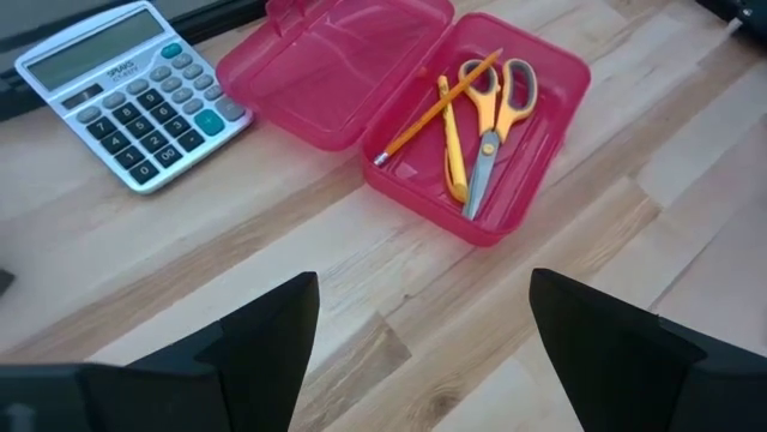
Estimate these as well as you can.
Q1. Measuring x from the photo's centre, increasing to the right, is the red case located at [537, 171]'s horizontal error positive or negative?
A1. positive

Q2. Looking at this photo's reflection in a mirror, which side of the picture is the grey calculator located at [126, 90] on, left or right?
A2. right

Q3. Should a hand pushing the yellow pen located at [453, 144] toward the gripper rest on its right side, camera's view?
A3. yes

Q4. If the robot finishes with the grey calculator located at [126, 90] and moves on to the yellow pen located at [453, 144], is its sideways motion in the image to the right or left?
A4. right

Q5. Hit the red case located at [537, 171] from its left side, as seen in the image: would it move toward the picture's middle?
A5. no

